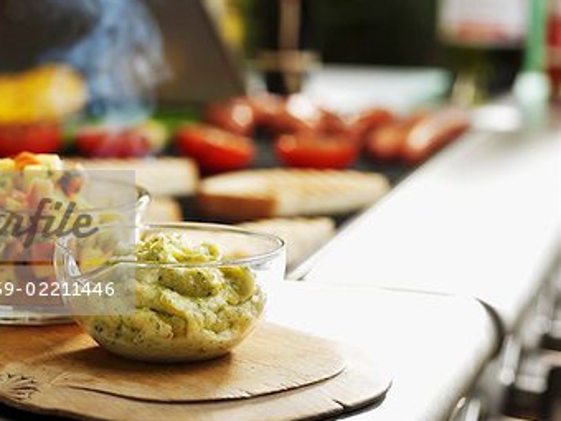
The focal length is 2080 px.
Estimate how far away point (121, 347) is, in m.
0.948
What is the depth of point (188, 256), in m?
0.961
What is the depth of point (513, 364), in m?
1.394
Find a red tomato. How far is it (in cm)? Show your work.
Location: (215, 147)
Edges: (177, 137), (253, 157)
Size in pixels = √((253 - 177)² + (157 - 137)²) = 79 px
Actual size ≈ 5.9 cm
Distance = focal length × actual size / size in pixels = 2080 × 5.9 / 79 = 155.3 cm
